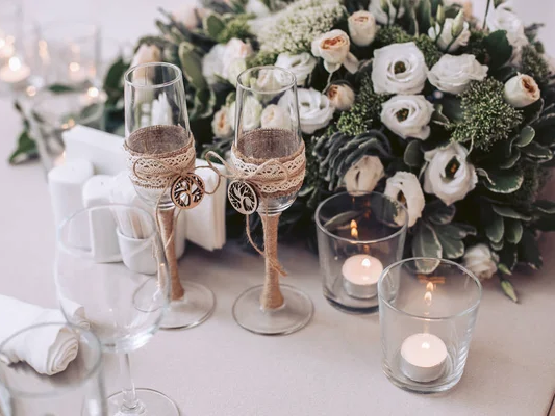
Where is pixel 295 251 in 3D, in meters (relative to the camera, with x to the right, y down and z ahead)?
(0.03, 0.07, 1.12)

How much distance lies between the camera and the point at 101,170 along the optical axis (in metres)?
1.12

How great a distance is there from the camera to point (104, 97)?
1426mm

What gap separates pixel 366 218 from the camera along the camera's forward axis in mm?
1059

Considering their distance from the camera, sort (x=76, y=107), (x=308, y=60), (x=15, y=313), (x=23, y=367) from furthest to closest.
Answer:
(x=76, y=107) > (x=308, y=60) > (x=15, y=313) > (x=23, y=367)

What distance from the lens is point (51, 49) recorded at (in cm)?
160

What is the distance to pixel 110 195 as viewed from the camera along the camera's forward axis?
1003mm

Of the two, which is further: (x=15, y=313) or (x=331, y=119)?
(x=331, y=119)

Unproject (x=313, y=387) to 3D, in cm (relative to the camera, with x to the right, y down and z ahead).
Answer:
(4, 22, 86)

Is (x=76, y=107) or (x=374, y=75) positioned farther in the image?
(x=76, y=107)

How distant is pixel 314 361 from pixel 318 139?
32cm

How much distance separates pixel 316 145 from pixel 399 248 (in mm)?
192

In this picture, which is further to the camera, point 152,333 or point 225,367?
point 225,367

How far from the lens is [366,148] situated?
38.8 inches

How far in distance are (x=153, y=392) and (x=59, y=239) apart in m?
0.25

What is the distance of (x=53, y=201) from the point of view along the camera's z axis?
1093 mm

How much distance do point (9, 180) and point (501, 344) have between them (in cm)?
92

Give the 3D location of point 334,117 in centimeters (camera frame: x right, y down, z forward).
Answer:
(9, -14, 104)

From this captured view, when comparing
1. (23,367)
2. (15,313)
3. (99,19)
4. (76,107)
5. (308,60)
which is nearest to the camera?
(23,367)

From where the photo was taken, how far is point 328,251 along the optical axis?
3.21 feet

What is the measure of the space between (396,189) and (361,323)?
0.66ft

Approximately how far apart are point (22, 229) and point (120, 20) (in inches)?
48.6

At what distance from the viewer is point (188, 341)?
36.9 inches
